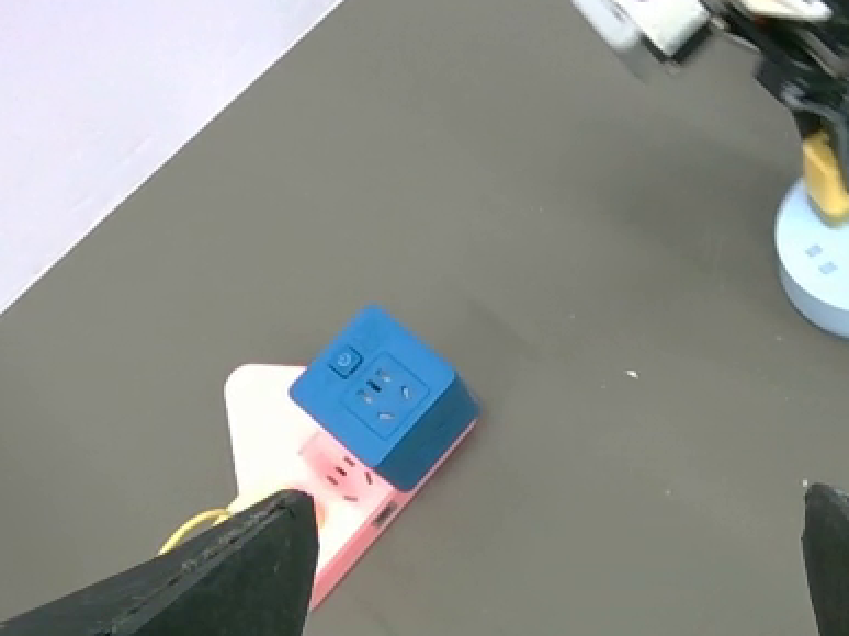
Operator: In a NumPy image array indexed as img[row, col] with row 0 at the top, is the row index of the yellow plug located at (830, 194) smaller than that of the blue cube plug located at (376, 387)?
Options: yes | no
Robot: yes
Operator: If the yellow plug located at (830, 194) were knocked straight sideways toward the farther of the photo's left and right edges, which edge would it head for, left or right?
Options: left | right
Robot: left
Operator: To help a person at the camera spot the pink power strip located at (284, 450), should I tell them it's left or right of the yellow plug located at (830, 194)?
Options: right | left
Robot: left
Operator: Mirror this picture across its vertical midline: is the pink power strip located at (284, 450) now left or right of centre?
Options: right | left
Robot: right
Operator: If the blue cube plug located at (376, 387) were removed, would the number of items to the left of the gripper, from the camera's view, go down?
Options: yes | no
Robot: yes
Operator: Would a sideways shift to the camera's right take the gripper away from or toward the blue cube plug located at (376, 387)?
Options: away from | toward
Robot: away from
